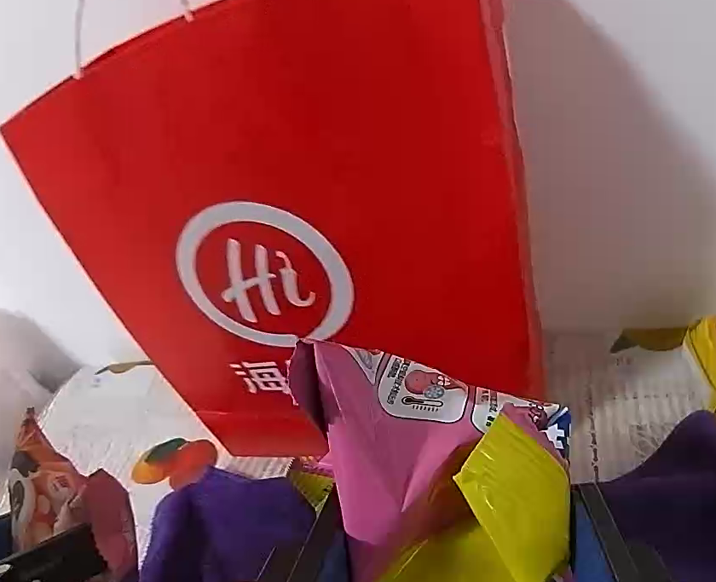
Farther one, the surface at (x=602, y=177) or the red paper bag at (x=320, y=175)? surface at (x=602, y=177)
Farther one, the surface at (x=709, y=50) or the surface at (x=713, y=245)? surface at (x=713, y=245)
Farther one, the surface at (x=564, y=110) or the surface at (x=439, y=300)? surface at (x=564, y=110)
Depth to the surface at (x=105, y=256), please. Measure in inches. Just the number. 9.8
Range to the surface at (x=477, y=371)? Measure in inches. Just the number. 9.8
